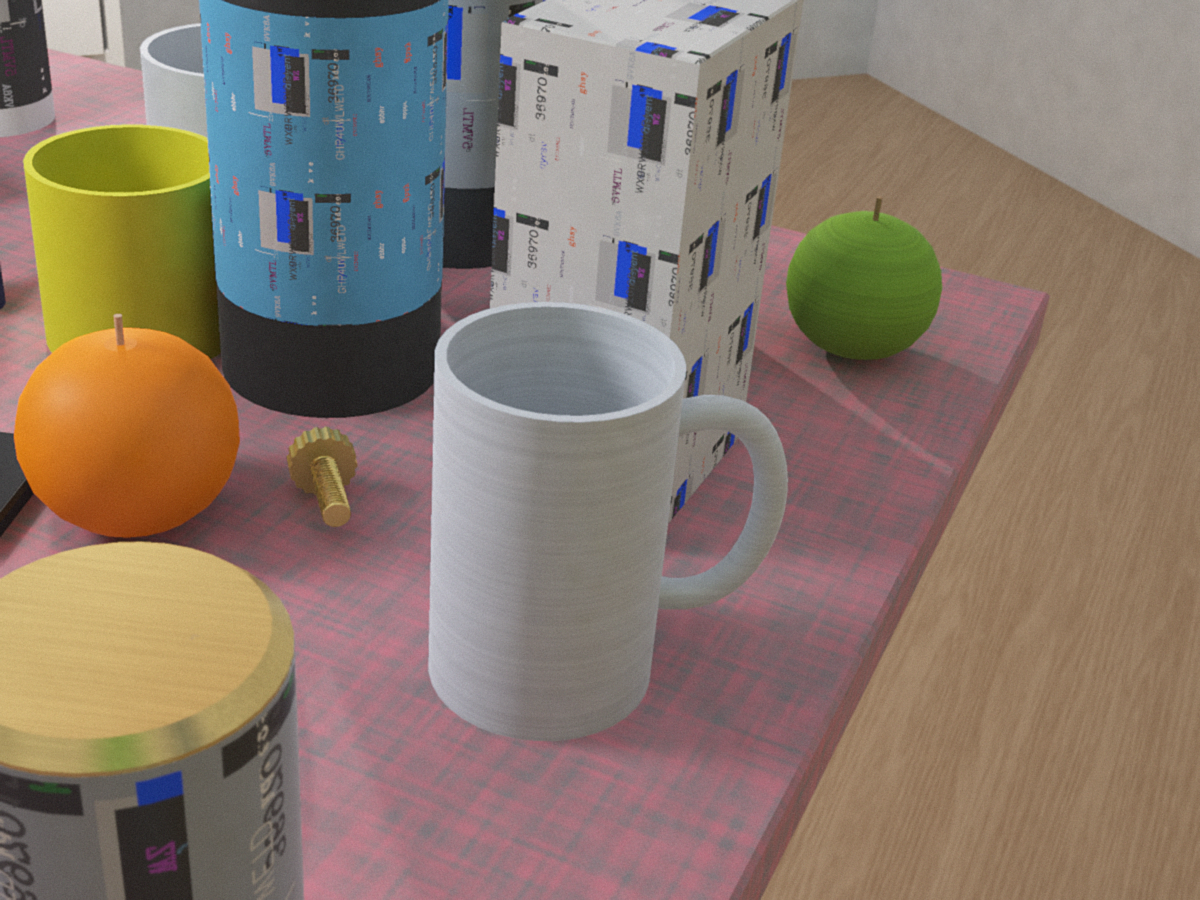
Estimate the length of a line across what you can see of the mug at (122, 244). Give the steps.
Real span ≈ 6.7 cm
Endpoints: (35, 250), (213, 239)
Apparent span = √((213 - 35)² + (250 - 239)²) = 178 px
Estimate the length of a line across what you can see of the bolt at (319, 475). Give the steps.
Real span ≈ 2.2 cm
Endpoints: (289, 471), (350, 479)
Apparent span = √((350 - 289)² + (479 - 471)²) = 62 px
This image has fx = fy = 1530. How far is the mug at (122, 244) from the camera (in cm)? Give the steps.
Distance from the camera = focal length × real span / apparent span = 1530 × 6.7 / 178 = 57.6 cm
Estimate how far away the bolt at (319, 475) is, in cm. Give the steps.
Distance from the camera = focal length × real span / apparent span = 1530 × 2.2 / 62 = 54.3 cm
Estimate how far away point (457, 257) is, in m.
0.713
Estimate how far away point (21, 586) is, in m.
0.294
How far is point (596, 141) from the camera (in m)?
0.468
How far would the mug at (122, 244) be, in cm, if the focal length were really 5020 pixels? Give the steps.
Distance from the camera = focal length × real span / apparent span = 5020 × 6.7 / 178 = 189.0 cm
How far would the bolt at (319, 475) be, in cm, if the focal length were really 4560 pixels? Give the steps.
Distance from the camera = focal length × real span / apparent span = 4560 × 2.2 / 62 = 161.8 cm
